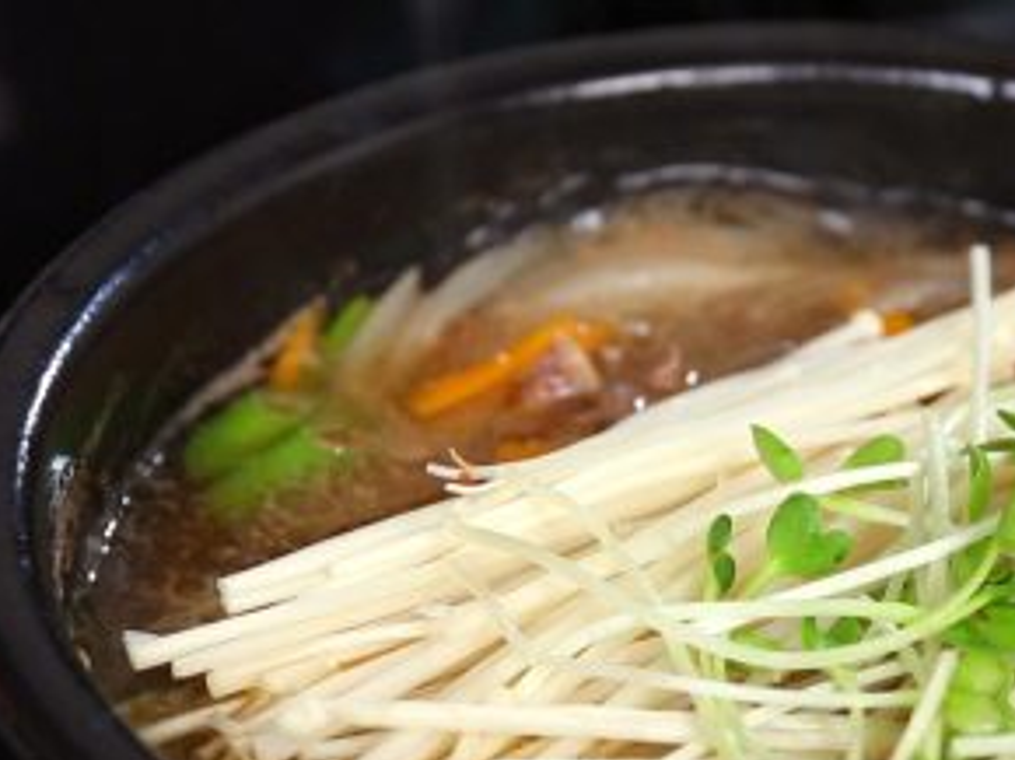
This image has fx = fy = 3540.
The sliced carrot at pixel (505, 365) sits 418 mm from the camera.
